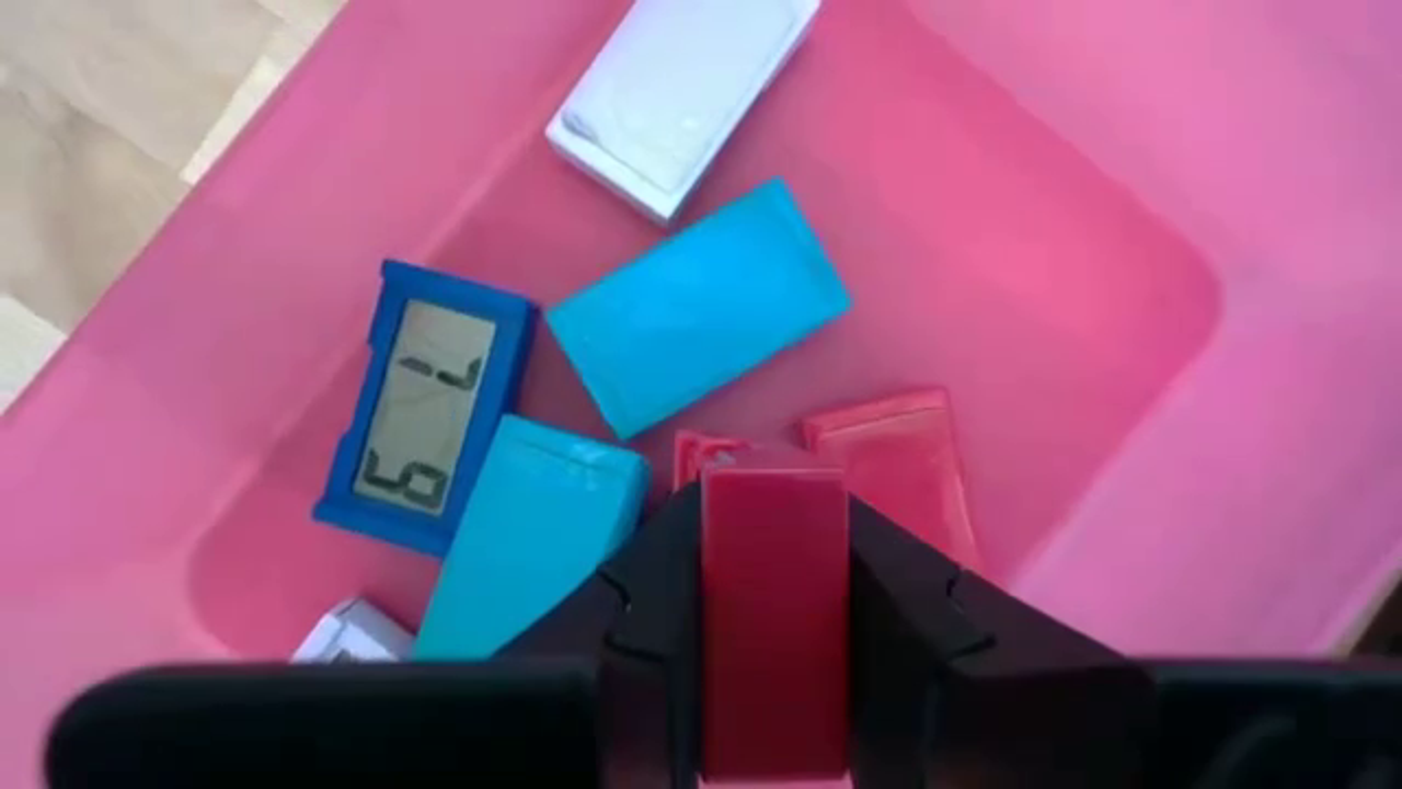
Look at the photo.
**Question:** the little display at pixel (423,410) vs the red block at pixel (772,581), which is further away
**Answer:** The little display lies farther out.

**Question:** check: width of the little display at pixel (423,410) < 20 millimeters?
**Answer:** no

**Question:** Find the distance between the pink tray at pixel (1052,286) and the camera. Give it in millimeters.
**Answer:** Roughly 179 millimeters from the viewpoint.

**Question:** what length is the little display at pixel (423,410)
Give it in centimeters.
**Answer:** Estimated 6.2 centimeters.

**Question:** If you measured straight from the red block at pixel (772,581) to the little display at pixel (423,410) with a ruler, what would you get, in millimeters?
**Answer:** The distance is about 110 millimeters.

